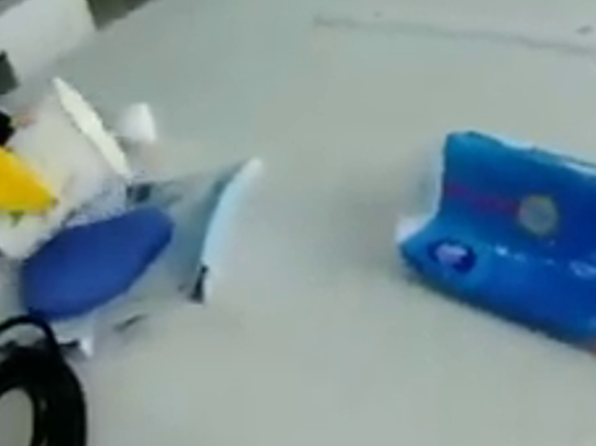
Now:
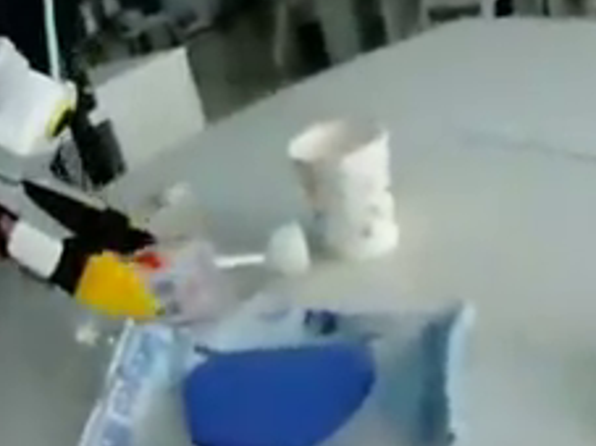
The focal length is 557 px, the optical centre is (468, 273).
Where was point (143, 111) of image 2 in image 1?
[37, 33]
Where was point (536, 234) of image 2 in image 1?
[345, 97]
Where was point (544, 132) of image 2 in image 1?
[382, 9]
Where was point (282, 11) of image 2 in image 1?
out of view
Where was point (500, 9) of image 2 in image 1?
out of view
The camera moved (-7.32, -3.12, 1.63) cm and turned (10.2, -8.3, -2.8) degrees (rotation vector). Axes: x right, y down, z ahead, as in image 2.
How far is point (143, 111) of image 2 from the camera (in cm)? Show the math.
Match in image 1: (37, 33)
Lens distortion: too large to triangulate
Depth by eye: about 177.8 cm
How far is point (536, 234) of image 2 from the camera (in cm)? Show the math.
Match in image 1: (345, 97)
Lens distortion: too large to triangulate
Depth by eye: about 37.8 cm
